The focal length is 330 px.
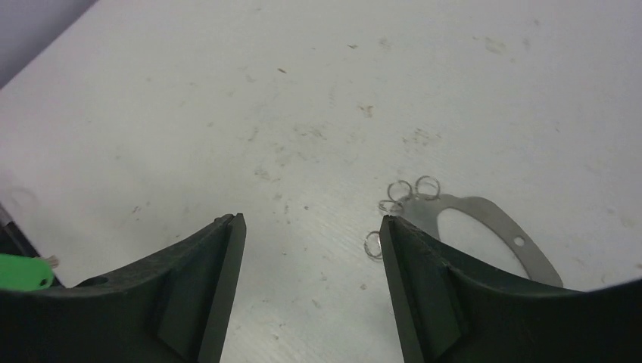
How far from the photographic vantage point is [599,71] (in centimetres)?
32.9

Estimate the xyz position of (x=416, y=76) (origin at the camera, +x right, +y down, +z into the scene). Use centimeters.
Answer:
(11.0, -11.7, 36.9)

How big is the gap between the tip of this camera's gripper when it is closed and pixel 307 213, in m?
0.18

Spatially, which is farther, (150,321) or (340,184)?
(340,184)

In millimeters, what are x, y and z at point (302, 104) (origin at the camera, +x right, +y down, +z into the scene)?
(-19, -89, 385)

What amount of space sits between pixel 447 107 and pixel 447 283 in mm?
307

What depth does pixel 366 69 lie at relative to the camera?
0.39m

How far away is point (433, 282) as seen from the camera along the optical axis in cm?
8.7

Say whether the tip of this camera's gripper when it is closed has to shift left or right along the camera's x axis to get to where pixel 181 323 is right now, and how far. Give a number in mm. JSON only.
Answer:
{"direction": "left", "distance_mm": 31}

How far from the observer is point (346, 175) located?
1.113 feet

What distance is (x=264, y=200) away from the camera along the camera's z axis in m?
0.35

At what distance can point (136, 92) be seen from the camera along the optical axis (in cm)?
44.9

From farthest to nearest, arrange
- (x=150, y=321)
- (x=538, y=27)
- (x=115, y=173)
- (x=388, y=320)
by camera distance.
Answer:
(x=115, y=173) → (x=538, y=27) → (x=388, y=320) → (x=150, y=321)

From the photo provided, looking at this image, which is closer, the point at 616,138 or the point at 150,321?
the point at 150,321

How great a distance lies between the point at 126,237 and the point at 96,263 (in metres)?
0.04

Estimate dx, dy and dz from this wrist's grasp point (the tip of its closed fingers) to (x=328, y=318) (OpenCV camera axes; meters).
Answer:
(0.012, 0.103, 0.140)

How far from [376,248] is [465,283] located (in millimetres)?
238

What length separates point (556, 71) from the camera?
338mm

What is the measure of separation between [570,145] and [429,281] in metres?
0.30

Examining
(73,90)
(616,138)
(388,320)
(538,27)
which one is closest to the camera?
(388,320)

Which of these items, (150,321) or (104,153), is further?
(104,153)

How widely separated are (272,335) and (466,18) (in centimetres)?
40.7

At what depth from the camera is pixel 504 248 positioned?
28.3 centimetres

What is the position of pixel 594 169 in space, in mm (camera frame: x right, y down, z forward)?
(249, -10, 293)

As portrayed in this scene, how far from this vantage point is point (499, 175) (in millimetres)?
308

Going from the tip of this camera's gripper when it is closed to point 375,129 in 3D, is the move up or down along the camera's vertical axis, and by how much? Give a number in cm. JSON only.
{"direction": "up", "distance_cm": 7.3}

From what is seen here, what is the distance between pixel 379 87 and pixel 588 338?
356 millimetres
